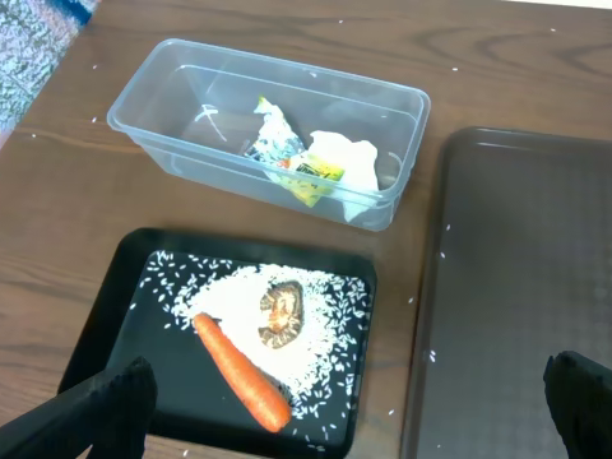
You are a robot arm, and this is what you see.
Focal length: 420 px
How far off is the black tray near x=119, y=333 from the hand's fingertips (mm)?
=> 409 mm
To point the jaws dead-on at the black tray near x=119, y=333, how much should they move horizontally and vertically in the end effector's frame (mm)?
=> 237 mm left, 209 mm down
